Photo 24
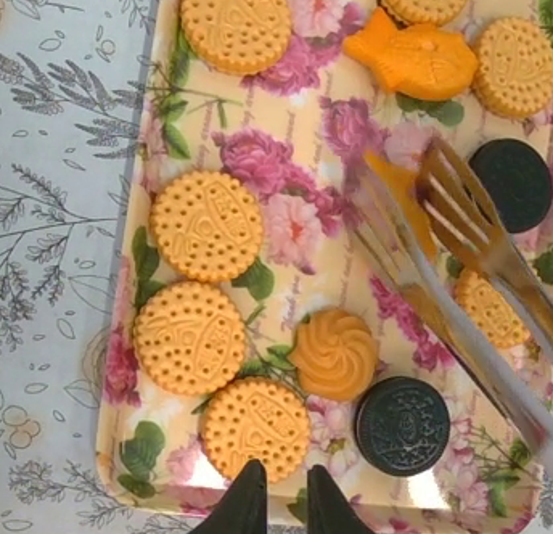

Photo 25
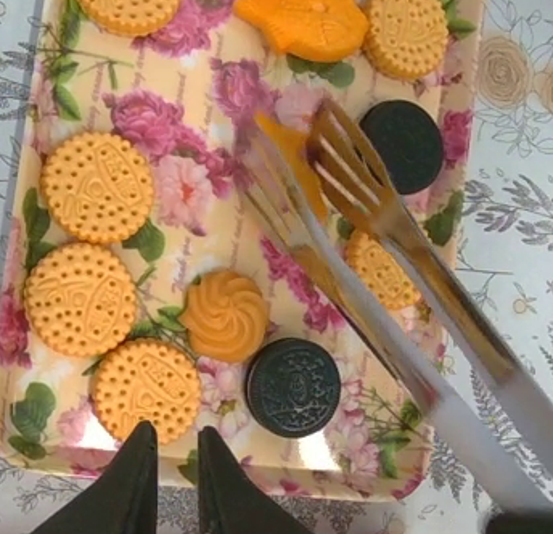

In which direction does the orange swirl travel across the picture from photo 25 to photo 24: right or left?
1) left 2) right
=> 2) right
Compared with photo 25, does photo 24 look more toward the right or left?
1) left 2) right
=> 1) left
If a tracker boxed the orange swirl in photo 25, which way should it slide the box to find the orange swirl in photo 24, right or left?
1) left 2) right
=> 2) right
